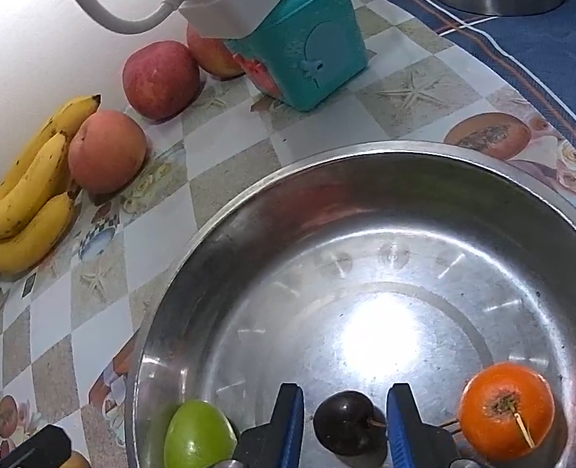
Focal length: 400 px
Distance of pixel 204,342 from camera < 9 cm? no
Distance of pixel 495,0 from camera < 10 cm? no
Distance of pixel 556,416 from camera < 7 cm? no
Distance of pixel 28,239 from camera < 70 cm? yes
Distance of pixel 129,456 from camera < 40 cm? yes
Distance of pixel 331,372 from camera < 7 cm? no
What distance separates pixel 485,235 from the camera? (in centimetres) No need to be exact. 17 cm
